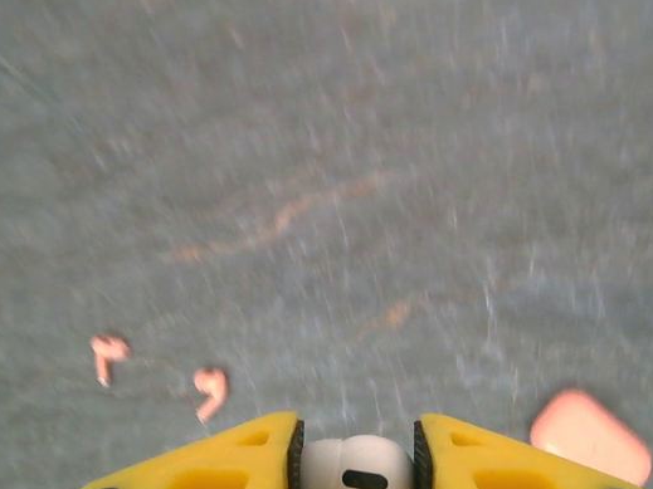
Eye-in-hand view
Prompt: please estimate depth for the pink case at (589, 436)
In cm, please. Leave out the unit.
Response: 25.8

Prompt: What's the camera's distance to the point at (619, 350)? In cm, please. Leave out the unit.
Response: 28.8

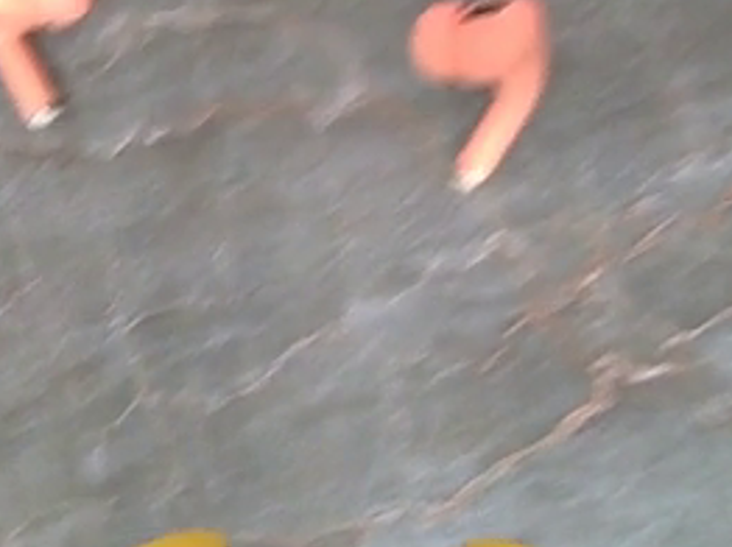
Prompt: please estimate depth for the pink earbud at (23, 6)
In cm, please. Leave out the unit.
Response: 19.2

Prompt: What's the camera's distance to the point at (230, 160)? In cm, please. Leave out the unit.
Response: 19.9

